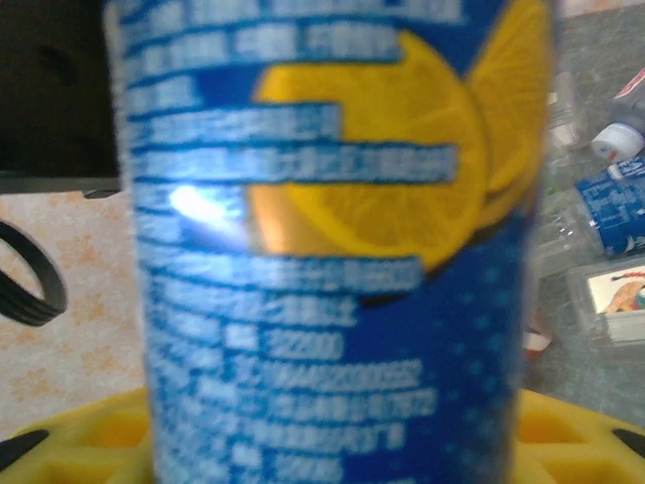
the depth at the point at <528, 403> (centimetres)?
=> 7.1
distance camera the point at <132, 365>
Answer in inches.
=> 26.1
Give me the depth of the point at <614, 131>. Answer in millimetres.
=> 316
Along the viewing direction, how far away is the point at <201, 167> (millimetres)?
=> 46
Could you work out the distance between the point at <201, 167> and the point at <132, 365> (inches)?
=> 28.7
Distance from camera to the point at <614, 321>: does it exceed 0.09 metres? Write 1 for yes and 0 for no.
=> 1
